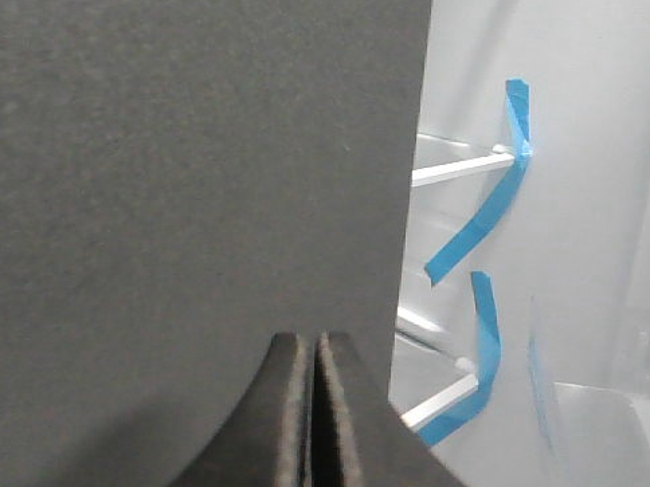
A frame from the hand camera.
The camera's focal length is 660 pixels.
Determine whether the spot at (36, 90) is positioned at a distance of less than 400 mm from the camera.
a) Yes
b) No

a)

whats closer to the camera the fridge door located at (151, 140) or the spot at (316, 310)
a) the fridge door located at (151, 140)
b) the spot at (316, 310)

a)

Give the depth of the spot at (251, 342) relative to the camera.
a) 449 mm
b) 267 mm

b)

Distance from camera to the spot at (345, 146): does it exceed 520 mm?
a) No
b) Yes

a)

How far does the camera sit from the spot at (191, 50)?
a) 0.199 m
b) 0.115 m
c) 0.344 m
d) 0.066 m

a)

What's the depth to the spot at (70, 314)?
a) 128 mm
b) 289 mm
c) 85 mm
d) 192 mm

d)

